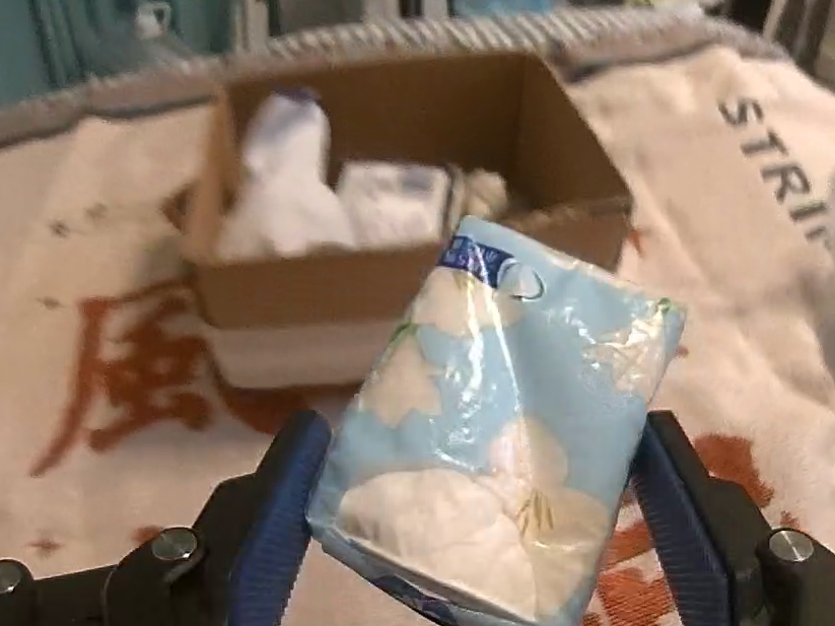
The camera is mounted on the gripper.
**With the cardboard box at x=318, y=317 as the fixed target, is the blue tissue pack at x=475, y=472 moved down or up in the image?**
up

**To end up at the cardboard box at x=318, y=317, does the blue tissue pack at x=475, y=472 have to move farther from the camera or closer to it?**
farther

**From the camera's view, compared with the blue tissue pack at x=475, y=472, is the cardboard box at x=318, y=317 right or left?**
left

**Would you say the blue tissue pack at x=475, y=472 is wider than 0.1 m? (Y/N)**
N

